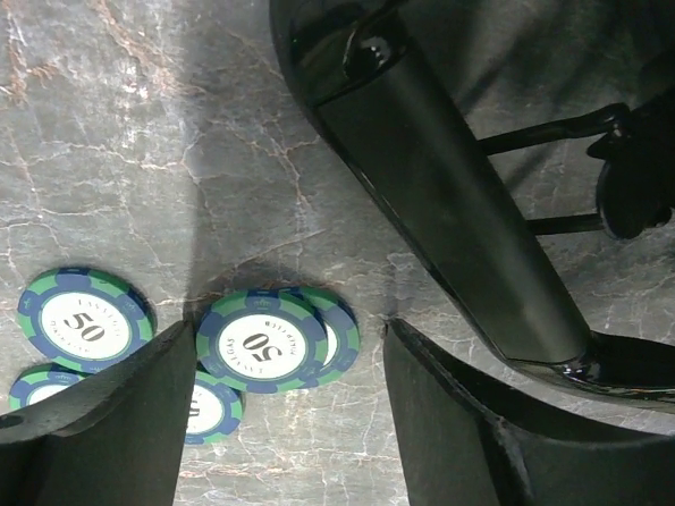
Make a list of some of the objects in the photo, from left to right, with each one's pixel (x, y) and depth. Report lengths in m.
green blue poker chip: [84, 320], 0.147 m
green blue poker chip: [216, 410], 0.169 m
green blue poker chip: [254, 340], 0.148 m
green blue poker chip: [342, 328], 0.149 m

